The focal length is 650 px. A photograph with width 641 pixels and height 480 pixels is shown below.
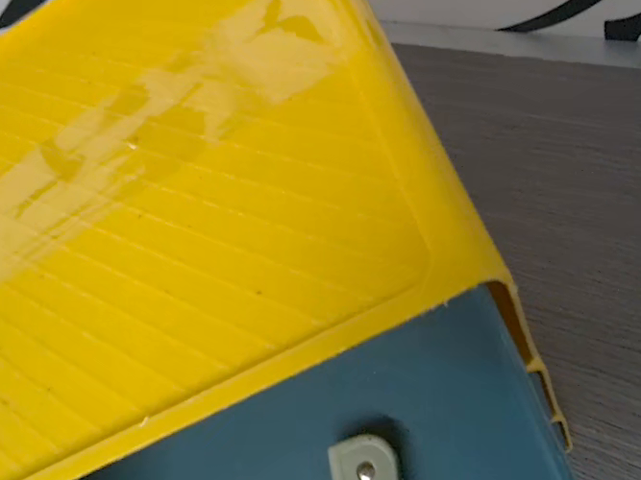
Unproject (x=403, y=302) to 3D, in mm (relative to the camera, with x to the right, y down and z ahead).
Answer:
(20, 14, 162)

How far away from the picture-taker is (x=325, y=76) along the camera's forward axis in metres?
0.202

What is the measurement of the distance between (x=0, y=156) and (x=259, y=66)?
11.6 cm

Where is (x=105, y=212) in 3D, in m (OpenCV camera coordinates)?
(-0.074, -0.009, 0.218)

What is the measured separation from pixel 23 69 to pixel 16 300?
106mm

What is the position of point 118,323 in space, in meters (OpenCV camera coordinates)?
(-0.062, 0.023, 0.197)

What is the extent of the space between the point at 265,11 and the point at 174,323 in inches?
4.24

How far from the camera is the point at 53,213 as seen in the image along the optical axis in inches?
8.98

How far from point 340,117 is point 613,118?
0.897 ft

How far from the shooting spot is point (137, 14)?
0.254 metres

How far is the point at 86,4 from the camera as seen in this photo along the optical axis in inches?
10.65

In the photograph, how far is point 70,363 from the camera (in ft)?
0.648

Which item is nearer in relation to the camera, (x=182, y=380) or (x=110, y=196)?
(x=182, y=380)

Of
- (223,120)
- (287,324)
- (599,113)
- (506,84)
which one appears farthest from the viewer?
(506,84)

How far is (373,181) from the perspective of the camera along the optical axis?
0.180 m

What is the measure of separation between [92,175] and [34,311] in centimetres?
4.8

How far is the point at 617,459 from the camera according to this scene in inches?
12.99

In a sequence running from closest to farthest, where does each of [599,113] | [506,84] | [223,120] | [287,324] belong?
[287,324]
[223,120]
[599,113]
[506,84]

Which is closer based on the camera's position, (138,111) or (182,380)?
(182,380)

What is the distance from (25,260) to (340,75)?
12.5 cm

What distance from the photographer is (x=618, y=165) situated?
388mm

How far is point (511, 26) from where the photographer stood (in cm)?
46.2

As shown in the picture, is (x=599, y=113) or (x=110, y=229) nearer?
(x=110, y=229)
